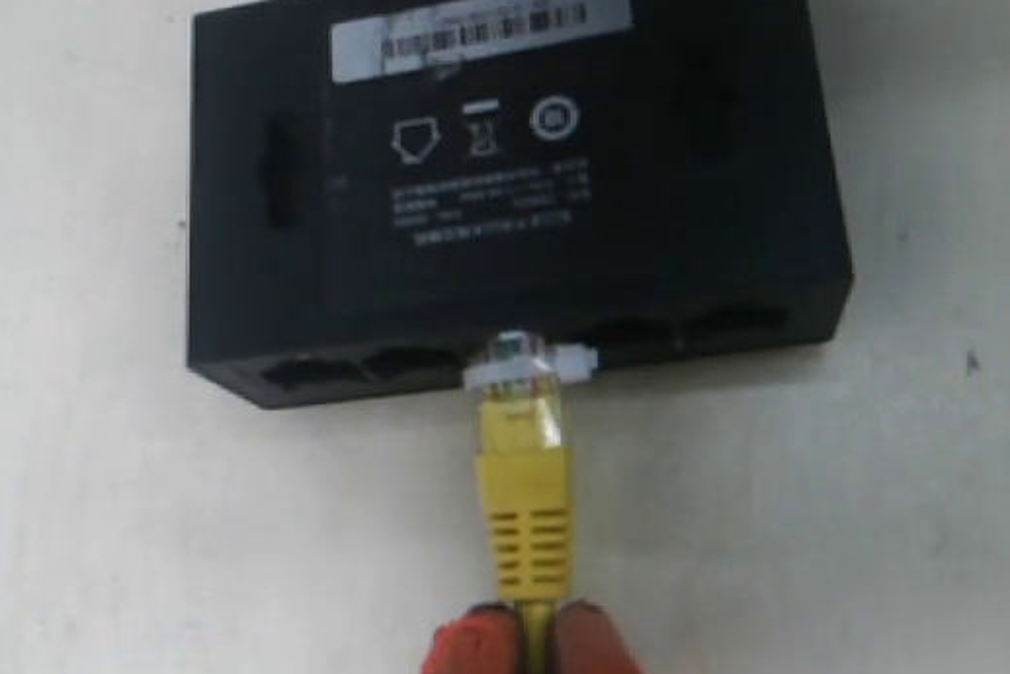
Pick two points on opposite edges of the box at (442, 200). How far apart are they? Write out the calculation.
Real size ≈ 8.1 cm
Edges: (190, 200), (839, 200)
Size in pixels = 839 − 190 = 649 px
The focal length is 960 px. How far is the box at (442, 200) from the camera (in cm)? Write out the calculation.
Distance = focal length × real size / size in pixels = 960 × 8.1 / 649 = 12.0 cm
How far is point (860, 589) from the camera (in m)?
0.125
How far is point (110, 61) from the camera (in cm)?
16.3
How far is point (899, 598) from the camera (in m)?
0.124
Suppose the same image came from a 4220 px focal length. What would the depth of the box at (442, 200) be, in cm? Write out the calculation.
Distance = focal length × real size / size in pixels = 4220 × 8.1 / 649 = 52.7 cm
